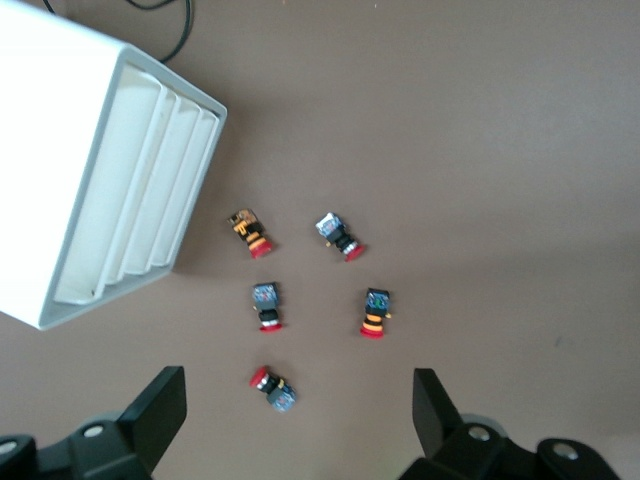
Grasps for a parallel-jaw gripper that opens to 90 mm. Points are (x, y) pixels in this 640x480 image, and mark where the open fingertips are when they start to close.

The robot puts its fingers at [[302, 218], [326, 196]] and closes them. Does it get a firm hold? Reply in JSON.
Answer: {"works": false, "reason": "misses"}

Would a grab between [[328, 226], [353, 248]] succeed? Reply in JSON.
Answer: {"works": false, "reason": "too_narrow"}

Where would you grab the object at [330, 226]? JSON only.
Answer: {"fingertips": [[328, 247], [352, 226]]}

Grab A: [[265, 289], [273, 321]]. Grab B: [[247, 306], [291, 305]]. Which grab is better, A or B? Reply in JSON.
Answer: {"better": "B", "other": "too_narrow"}

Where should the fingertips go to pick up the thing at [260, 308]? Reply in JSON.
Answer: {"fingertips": [[252, 307], [286, 303]]}

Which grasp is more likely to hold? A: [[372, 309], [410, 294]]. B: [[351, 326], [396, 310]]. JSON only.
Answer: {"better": "B", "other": "finger_hits_object"}

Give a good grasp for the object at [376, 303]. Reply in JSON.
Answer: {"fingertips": [[358, 308], [393, 314]]}

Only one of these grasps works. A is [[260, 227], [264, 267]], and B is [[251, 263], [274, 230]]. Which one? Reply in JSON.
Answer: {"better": "B", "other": "slips"}

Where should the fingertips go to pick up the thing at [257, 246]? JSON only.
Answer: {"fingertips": [[239, 241], [265, 221]]}

